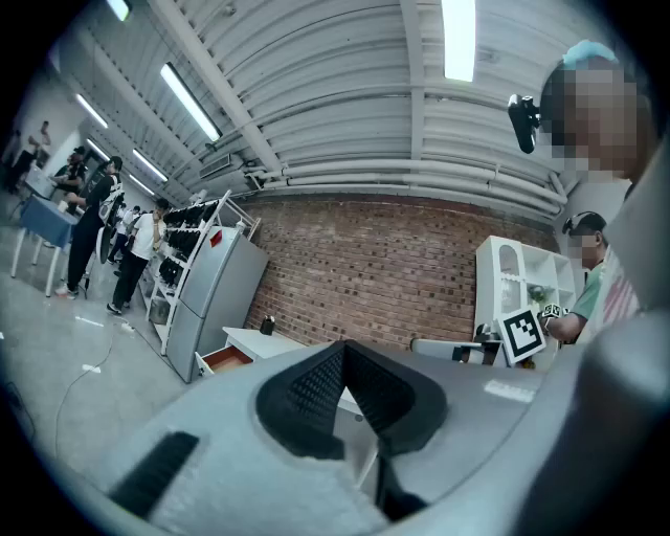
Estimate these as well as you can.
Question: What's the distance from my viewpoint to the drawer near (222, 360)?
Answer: That's 0.88 m.

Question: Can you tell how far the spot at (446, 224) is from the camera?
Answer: Its depth is about 1.39 m.

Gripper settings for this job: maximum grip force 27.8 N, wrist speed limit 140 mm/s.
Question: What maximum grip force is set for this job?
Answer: The maximum grip force is set to 27.8 N.

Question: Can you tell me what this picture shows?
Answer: It is a fisheye view of a large indoor workspace with a brick wall, a metal ceiling with strip lights, white furniture, a silver fridge and several people standing around.

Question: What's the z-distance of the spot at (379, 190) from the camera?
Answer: Depth: 1.75 m.

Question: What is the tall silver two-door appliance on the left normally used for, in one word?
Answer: Refrigeration

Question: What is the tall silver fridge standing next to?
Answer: The fridge is next to a white rack holding rows of dark items.

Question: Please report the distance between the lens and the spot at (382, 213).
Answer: The depth is 1.65 m.

